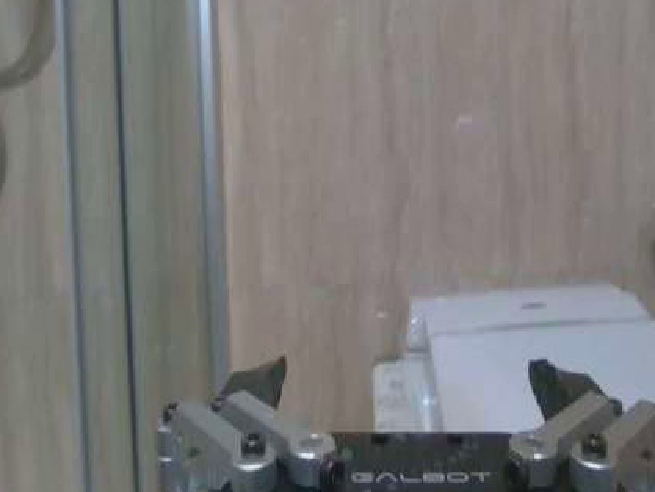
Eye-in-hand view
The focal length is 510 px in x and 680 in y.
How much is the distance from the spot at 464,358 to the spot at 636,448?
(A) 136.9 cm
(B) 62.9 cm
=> B
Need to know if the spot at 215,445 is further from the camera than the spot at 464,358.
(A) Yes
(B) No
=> B
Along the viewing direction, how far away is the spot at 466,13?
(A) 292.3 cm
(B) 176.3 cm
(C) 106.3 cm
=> C
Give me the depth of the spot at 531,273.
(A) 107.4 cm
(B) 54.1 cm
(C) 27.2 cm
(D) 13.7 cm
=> A
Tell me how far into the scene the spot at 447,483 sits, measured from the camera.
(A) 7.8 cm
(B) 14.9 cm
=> B
